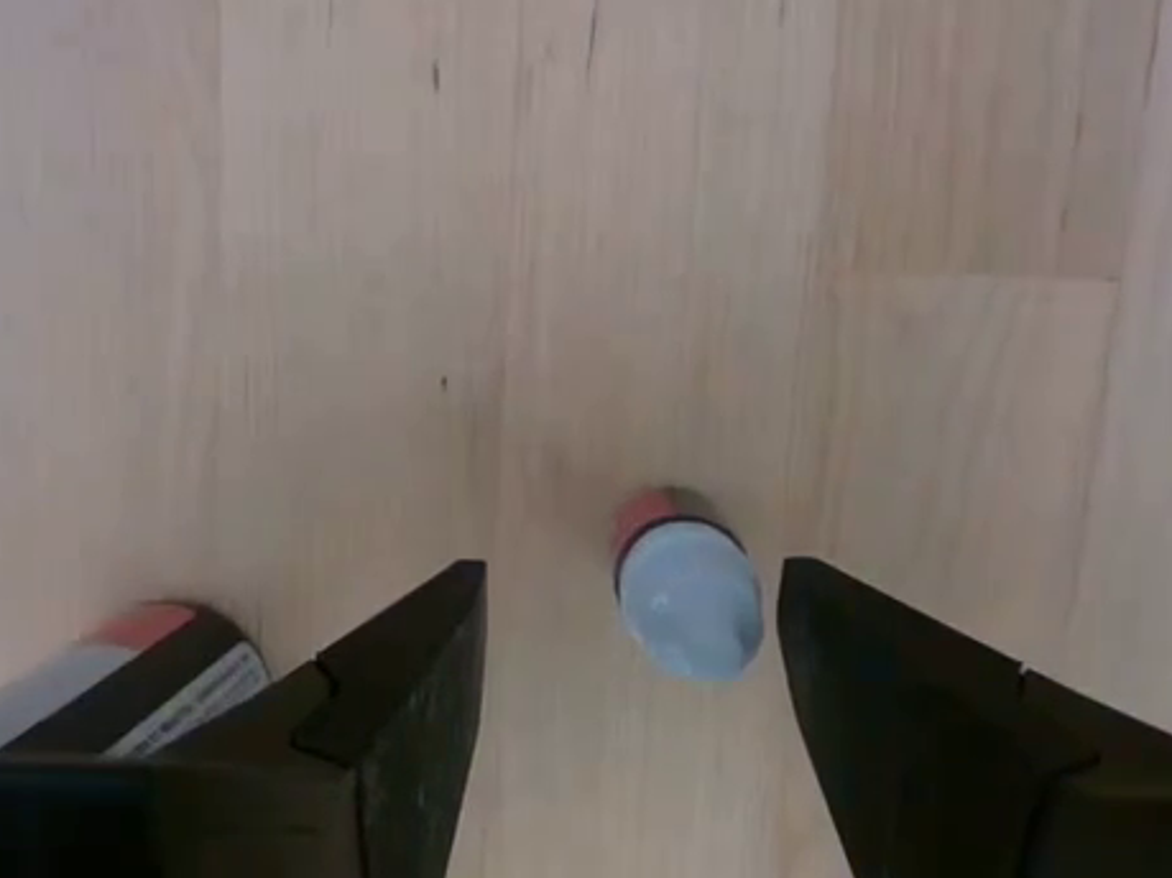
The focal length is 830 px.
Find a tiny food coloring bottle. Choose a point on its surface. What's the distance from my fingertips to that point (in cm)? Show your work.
Where the fingertips would meet: at (611, 600), depth ≈ 11.0 cm
Tiny food coloring bottle: at (685, 588), depth ≈ 9.0 cm
Forward = object depth − fingertip depth = 9.0 − 11.0 = -2.0 cm
Right of the fingertips ≈ 0.6 cm
Down from the fingertips ≈ -0.5 cm
Total distance = √(forward² + right² + down²) = √((-2.0)² + 0.6² + (-0.5)²) = 2.1 cm
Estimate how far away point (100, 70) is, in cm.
11.4
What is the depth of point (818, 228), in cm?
11.8
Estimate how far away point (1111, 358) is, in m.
0.121
